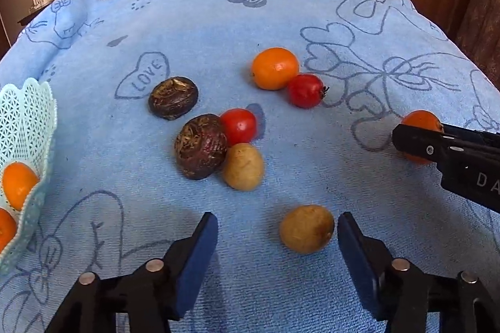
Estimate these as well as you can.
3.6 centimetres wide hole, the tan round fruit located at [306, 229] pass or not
Yes
